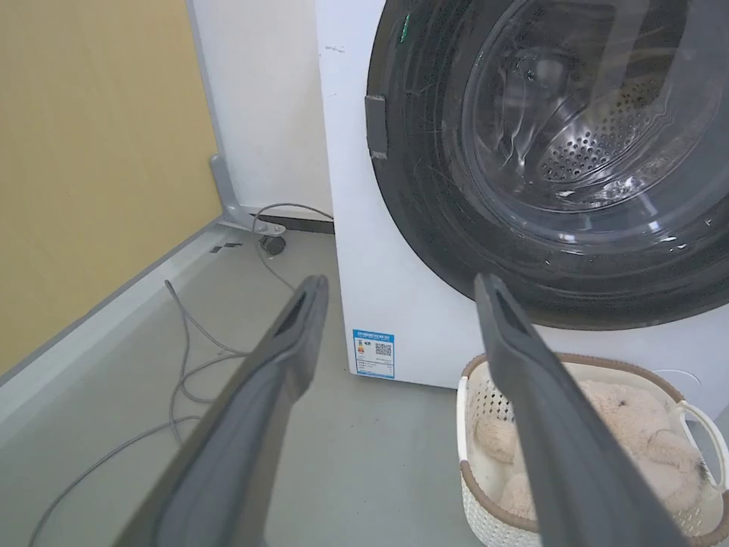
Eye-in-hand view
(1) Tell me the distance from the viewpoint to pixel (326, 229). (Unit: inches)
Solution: 45.7in, roughly.
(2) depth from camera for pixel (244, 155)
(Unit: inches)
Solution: Close to 43.1in.
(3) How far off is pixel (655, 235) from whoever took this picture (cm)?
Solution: Around 39.8cm.
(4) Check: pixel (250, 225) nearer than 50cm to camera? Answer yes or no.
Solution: no
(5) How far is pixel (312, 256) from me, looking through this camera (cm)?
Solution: Maybe 108.1cm.
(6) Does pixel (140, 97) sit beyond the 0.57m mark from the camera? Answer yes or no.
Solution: yes
